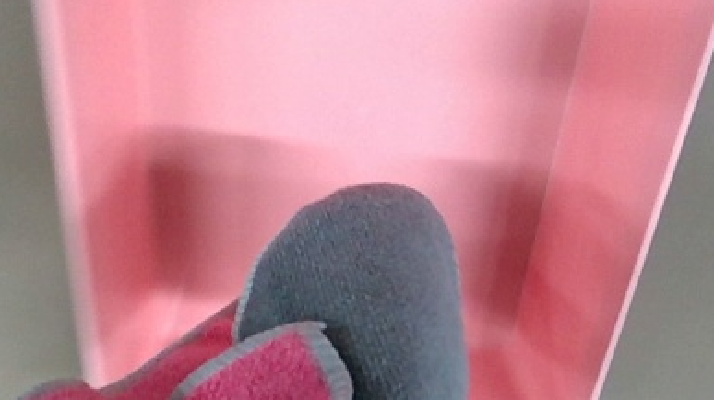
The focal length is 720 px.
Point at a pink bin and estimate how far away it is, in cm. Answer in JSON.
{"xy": [465, 6], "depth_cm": 35.1}
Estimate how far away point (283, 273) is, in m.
0.188
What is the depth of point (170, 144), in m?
0.375
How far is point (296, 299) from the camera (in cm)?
18.3
